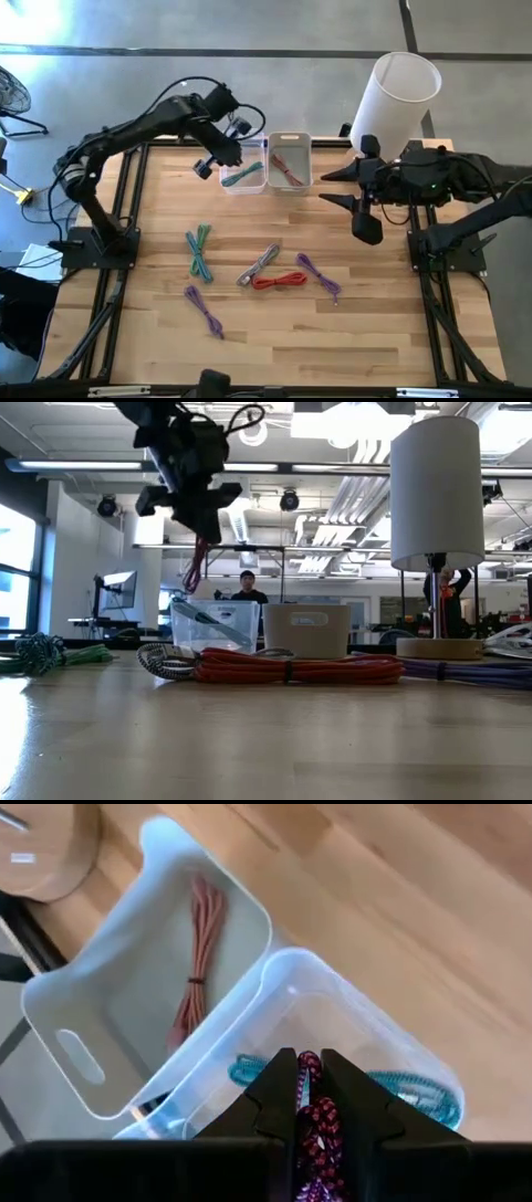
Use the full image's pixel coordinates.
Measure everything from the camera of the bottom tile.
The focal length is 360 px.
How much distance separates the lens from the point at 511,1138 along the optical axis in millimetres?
231

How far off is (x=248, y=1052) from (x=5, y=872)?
325 millimetres

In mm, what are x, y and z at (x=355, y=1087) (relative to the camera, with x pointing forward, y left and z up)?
(76, -19, -18)

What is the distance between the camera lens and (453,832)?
0.833ft

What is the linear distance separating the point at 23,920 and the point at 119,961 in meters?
0.152

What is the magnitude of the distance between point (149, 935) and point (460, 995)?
0.262 meters

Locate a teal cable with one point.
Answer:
[402, 1084]

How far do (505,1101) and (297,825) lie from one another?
26.4cm

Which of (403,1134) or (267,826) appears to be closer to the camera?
(403,1134)

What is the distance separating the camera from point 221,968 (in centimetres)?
31.5

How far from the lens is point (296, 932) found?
0.297 metres

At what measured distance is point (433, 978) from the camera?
25.5cm

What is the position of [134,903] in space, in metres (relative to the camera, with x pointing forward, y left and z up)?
(0.301, 0.108, 0.082)

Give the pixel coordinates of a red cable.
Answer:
(198, 936)

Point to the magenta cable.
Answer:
(309, 1119)

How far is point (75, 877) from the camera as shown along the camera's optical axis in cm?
37.8

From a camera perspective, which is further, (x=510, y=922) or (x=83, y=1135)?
(x=83, y=1135)

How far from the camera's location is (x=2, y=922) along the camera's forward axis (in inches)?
15.77

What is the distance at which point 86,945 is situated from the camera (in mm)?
305
